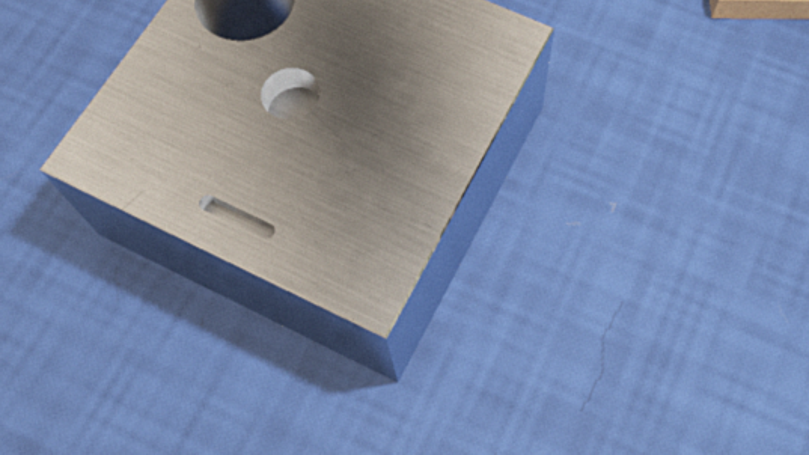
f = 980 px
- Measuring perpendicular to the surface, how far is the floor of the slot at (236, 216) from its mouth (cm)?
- around 0.5 cm
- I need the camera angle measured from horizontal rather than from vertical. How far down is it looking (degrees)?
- around 68°
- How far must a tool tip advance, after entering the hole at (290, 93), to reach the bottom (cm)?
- around 1.1 cm
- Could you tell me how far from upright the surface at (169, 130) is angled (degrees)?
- around 90°
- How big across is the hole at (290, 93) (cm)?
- around 1.7 cm
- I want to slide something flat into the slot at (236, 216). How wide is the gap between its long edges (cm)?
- around 0.5 cm
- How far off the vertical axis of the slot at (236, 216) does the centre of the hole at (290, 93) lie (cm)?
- around 3.9 cm
